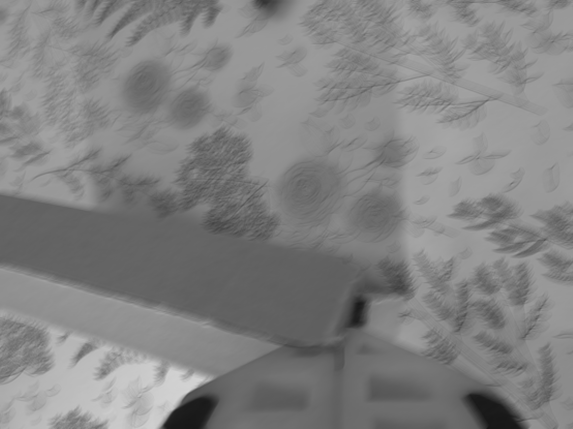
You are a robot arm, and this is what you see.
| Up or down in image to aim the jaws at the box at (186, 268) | Up. |
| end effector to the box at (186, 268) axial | 0.011 meters. |
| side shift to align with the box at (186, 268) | Left: 0.036 meters. |
